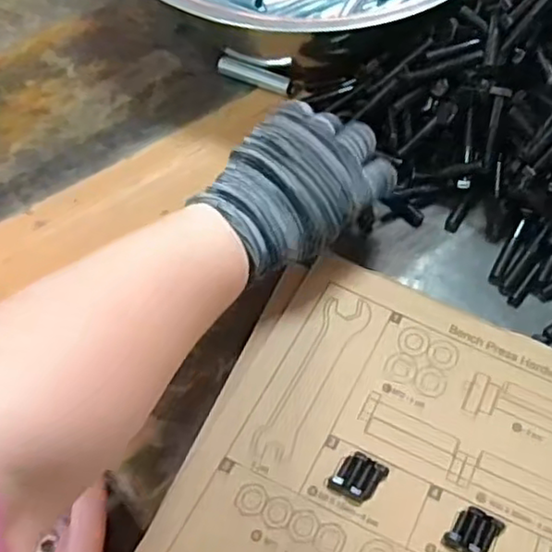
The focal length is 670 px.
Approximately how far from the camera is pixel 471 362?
0.414m

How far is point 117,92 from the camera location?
0.583m

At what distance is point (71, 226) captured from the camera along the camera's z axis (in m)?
0.505

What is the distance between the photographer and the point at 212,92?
58.0cm

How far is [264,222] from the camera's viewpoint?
37.9 centimetres

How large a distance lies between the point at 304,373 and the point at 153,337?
0.429 feet

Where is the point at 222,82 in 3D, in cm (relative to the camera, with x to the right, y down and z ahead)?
(-4.2, -16.5, 58.6)

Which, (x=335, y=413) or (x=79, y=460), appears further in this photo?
(x=335, y=413)

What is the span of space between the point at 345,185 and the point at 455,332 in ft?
0.399

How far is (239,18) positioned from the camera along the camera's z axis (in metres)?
0.515

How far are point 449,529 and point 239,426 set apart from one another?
5.21 inches

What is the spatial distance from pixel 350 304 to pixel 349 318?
0.40 inches

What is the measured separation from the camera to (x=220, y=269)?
0.348m

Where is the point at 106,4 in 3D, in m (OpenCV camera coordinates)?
(-0.150, -0.249, 0.646)

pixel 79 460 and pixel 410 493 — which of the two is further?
pixel 410 493

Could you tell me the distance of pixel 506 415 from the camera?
394mm

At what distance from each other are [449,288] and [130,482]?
0.773 ft

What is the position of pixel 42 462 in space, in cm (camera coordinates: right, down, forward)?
(-8.2, 6.8, 26.0)

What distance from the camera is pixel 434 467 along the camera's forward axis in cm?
38.0

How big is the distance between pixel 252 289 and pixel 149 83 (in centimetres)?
24.0
